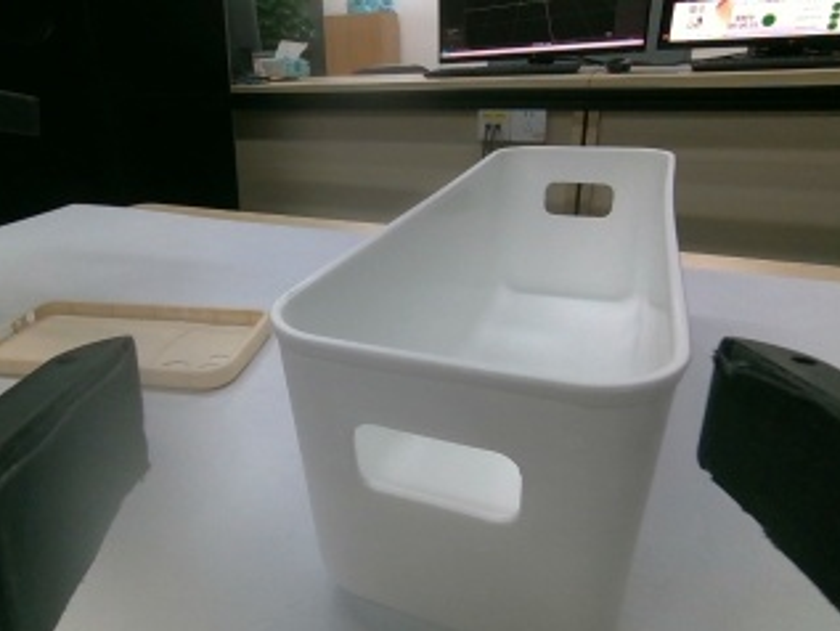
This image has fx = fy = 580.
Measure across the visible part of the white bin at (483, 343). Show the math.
Actual size ≈ 8.6 cm
Edges: (290, 392), (671, 392)
Apparent size = 671 - 290 = 381 px
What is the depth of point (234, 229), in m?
0.57
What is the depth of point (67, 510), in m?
0.07
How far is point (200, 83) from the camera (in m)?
1.42
